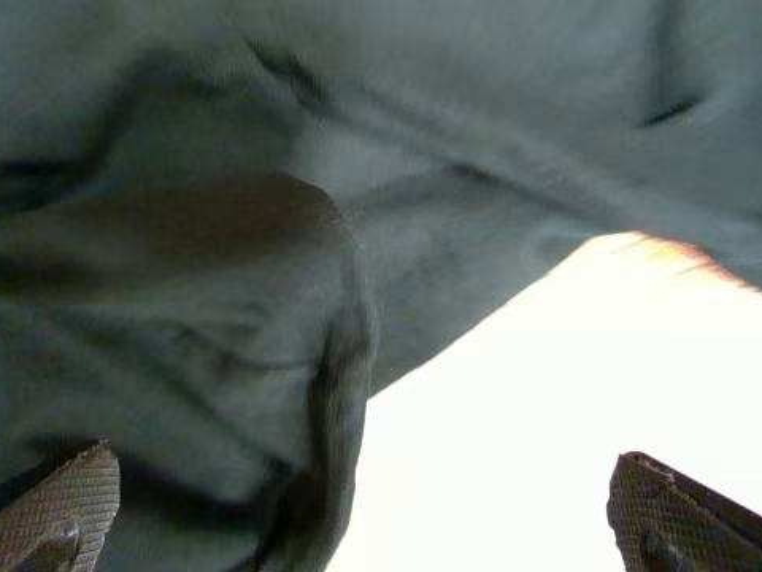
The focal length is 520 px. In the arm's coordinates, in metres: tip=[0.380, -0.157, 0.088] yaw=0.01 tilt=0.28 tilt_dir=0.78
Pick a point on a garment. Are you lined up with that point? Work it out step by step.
Garment: at (130, 293)
Going straight down, the gripper lands at: (311, 316)
Gap right in the picture ≈ -0.058 m
Gap up in the picture ≈ 0.012 m
Picture right, in the arm's axes = (cos(yaw), sin(yaw)) = (cos(0.01), sin(0.01)) = (1.000, 0.010)
Picture up, in the arm's axes = (-sin(yaw), cos(yaw)) = (-0.010, 1.000)
Move = gap right · picture right + gap up · picture up = -0.058 · (1.000, 0.010) + 0.012 · (-0.010, 1.000) = (-0.058, 0.011) m
Goal = tip + move = (0.380, -0.157) + (-0.058, 0.011) = (0.322, -0.146) m
Distance to move = √((-0.058)² + 0.011²) = 0.059 m
Lined up (within 0.02 m)? 0.059 ≥ 0.02, so no
